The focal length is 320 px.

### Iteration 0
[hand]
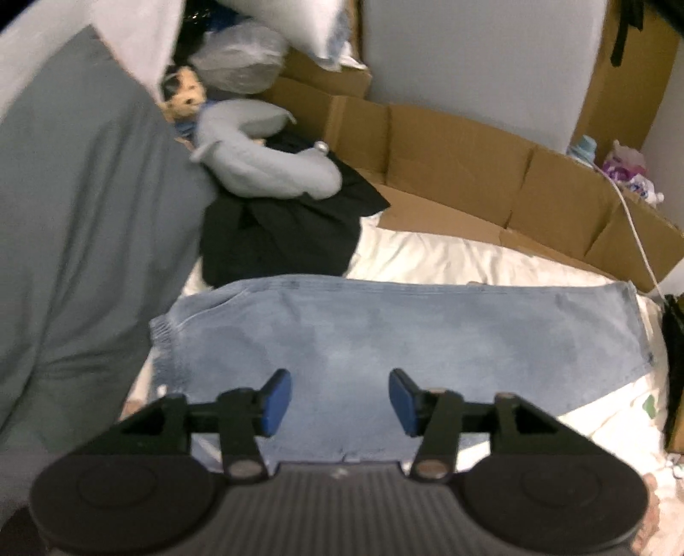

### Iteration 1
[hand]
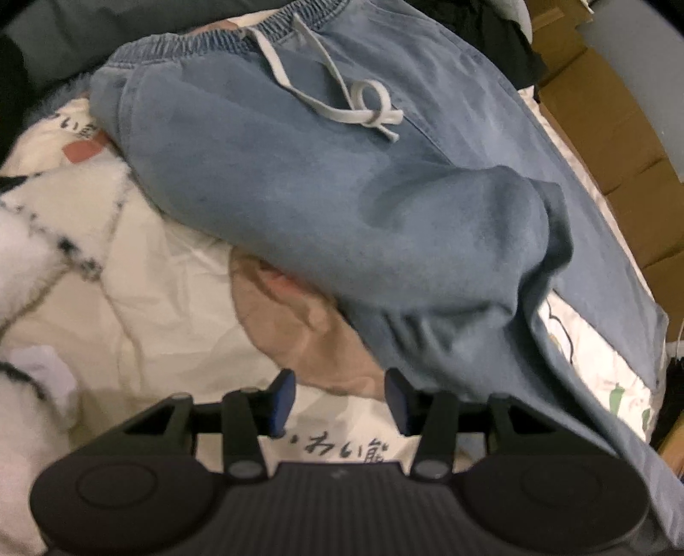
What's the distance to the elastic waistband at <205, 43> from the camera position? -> 19.2 centimetres
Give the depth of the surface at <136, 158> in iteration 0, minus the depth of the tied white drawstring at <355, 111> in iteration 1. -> 13.7 centimetres
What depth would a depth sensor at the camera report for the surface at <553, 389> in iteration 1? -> 24.1 centimetres
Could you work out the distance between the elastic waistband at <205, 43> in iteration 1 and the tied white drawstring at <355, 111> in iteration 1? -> 15.3 centimetres
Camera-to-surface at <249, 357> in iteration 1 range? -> 17.8 centimetres
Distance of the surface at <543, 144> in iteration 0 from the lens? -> 47.1 centimetres
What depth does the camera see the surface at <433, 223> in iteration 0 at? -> 61.9 centimetres
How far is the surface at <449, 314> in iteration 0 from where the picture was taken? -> 48.3 centimetres
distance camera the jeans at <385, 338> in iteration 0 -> 46.1 centimetres
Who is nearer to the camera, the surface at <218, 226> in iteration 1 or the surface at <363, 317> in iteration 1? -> the surface at <218, 226> in iteration 1
